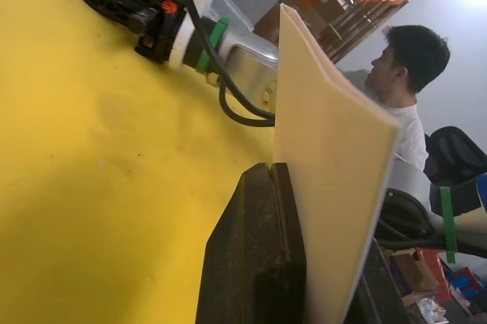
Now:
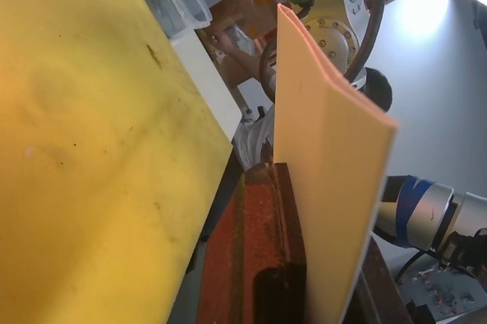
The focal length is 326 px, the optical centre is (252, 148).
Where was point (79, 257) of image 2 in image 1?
[154, 249]
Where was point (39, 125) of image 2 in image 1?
[107, 141]
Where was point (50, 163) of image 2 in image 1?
[120, 171]
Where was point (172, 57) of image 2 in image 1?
hidden
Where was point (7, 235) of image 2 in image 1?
[91, 231]
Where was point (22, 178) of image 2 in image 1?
[98, 185]
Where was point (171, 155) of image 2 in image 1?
[230, 157]
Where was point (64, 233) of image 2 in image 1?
[139, 229]
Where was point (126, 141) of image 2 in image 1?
[186, 148]
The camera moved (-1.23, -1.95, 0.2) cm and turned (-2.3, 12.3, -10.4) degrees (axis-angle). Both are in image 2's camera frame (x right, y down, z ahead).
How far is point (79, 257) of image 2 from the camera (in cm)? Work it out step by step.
In image 1: (154, 249)
Lens distortion: small
With the camera's turn undone = (154, 249) rotated by (2.3, -12.3, 10.4) degrees = (55, 217)
Parallax in y = 217 - 257 = -40 px
Pixels from centre = 217 - 148 = 69 px
Depth = (focal length · move down - pixels from centre · move ahead) / parallax = (326 · (-1.95) - 69 · 0.2) / (-40) = (-635.7 - 13.8) / (-40) = -649.5 / (-40) = 16.2 cm
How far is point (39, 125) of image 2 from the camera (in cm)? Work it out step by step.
In image 1: (107, 141)
Lens distortion: small
With the camera's turn undone = (107, 141) rotated by (2.3, -12.3, 10.4) degrees = (18, 90)
Parallax in y = 90 - 125 = -35 px
Pixels from centre = 90 - 148 = -58 px
Depth = (focal length · move down - pixels from centre · move ahead) / parallax = (326 · (-1.95) - (-58) · 0.2) / (-35) = (-635.7 - (-11.6)) / (-35) = -624.1 / (-35) = 17.8 cm
